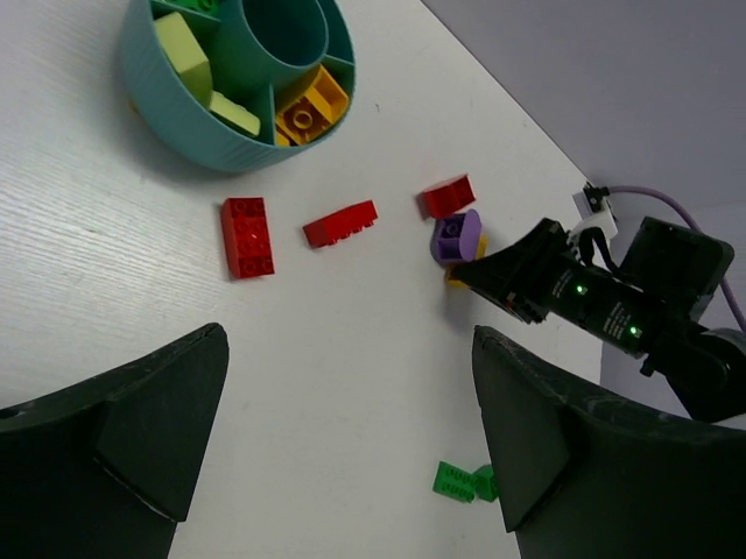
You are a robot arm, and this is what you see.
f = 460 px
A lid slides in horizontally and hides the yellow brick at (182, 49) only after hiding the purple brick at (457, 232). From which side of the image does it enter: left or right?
Right
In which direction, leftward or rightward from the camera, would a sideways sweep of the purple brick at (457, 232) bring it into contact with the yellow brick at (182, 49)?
Leftward
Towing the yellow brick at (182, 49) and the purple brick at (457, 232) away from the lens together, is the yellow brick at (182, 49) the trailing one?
Yes
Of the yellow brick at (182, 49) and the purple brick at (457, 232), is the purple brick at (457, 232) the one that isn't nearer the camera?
Yes
